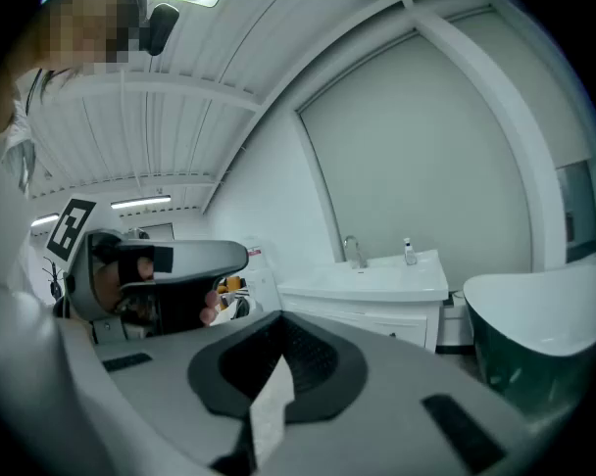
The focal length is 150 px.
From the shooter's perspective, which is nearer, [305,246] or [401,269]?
[401,269]

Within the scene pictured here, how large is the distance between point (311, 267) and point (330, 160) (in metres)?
1.055

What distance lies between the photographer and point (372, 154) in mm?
1021

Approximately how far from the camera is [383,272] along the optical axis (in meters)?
0.807

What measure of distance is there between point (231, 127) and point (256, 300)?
92.00 inches

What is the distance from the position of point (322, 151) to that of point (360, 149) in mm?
385

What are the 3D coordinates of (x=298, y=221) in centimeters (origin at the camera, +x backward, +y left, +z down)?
(-147.5, -0.5, -16.3)

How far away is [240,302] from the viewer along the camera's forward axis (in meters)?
1.648

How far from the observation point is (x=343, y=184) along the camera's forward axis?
124.0cm

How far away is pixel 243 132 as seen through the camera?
5.254 feet

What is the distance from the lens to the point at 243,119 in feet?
5.168

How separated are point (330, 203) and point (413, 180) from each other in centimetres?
70.5

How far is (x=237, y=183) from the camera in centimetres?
225.5

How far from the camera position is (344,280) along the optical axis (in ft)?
2.850

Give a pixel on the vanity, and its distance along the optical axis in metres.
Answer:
[372, 284], 0.678 metres

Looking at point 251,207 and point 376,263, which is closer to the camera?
point 376,263

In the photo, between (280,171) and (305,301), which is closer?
(305,301)

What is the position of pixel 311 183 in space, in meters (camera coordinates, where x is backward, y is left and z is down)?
(-1.293, -0.122, -0.492)
